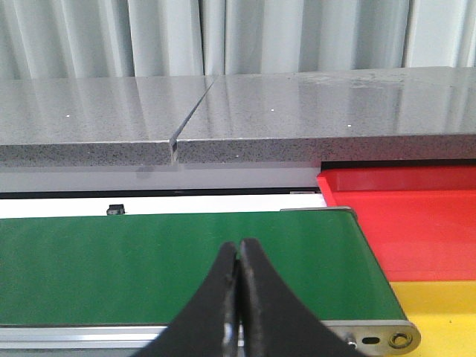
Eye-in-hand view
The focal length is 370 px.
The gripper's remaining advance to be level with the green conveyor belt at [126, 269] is 16.4cm.
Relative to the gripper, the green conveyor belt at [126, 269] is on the left.
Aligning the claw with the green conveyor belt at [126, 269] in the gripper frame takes 9.7cm to the left and 11.8cm down.
